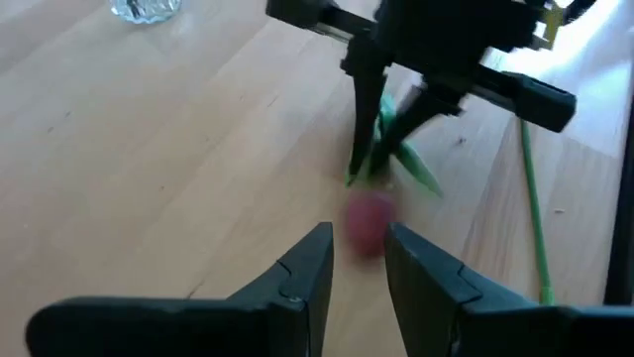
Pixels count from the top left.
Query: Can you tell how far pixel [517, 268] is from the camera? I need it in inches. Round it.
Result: 9 in.
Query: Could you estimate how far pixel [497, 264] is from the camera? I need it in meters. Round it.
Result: 0.22 m.
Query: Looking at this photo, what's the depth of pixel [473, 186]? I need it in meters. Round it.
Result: 0.24 m.
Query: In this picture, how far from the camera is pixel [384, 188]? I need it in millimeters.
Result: 234 mm.
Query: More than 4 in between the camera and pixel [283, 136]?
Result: Yep.
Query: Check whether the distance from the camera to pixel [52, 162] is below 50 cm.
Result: Yep.
